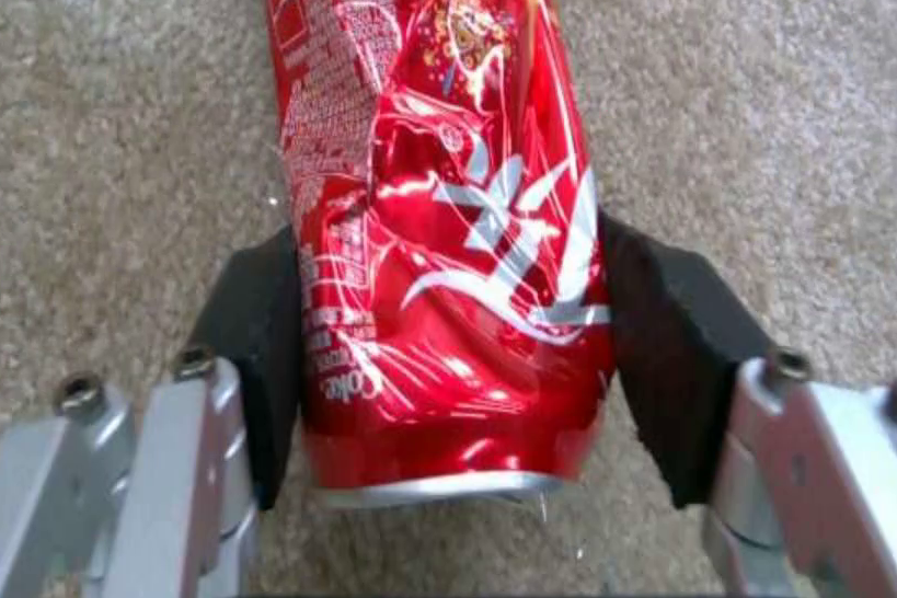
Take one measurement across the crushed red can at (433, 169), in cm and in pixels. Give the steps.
Real size ≈ 6.5 cm
Edge pixels: (288, 183), (588, 155)
Size in pixels = sqrt((588 - 288)^2 + (183 - 155)^2) = 301 px
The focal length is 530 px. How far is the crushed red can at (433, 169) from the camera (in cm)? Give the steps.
Distance from the camera = focal length * real size / size in pixels = 530 * 6.5 / 301 = 11.4 cm
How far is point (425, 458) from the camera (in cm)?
9.5
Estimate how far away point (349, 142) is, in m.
0.107
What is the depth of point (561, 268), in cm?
10.9
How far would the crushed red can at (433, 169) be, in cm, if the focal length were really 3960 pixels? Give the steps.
Distance from the camera = focal length * real size / size in pixels = 3960 * 6.5 / 301 = 85.5 cm
